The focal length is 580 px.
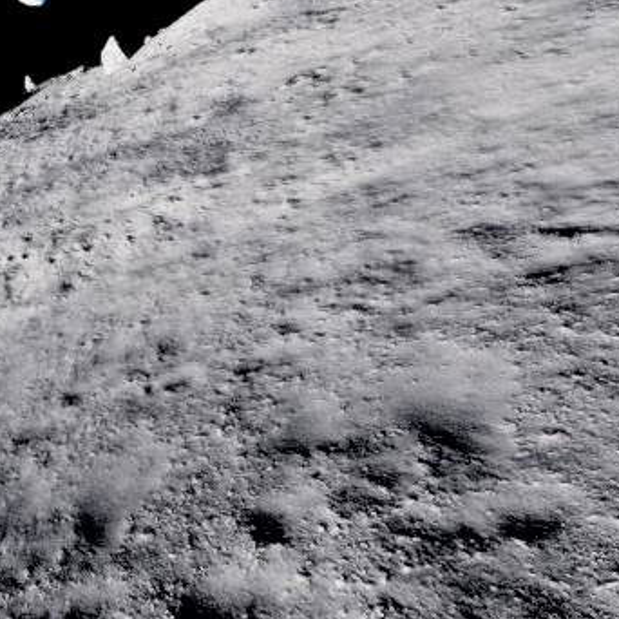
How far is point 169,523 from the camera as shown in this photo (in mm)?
5885

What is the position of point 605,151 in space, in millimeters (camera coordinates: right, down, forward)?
(4587, -2413, 9988)

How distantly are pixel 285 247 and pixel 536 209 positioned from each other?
4.73 meters

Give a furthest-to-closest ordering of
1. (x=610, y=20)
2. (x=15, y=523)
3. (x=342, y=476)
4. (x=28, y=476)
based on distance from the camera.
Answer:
1. (x=610, y=20)
2. (x=28, y=476)
3. (x=15, y=523)
4. (x=342, y=476)

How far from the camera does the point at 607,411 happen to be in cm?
522

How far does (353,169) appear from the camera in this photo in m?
14.1

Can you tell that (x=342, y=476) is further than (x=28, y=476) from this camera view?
No

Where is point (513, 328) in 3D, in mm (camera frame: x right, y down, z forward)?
(2277, 255, 6862)

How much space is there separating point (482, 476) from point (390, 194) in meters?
7.97

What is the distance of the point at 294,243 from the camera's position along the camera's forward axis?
470 inches

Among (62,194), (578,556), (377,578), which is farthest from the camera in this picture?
(62,194)

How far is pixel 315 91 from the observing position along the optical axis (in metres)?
20.8

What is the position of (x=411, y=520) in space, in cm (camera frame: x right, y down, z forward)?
(85, 180, 484)

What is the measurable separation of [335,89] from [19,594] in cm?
1796

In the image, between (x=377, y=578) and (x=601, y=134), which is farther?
(x=601, y=134)

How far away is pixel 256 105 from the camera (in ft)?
74.4

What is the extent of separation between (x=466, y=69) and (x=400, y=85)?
1872 millimetres

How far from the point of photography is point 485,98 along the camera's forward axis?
47.0 feet

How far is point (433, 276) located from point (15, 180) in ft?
94.6

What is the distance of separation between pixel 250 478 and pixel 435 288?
12.8 ft

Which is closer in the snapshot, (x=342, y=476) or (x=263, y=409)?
(x=342, y=476)

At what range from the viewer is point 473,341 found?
22.7 ft

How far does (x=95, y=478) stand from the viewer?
7206mm
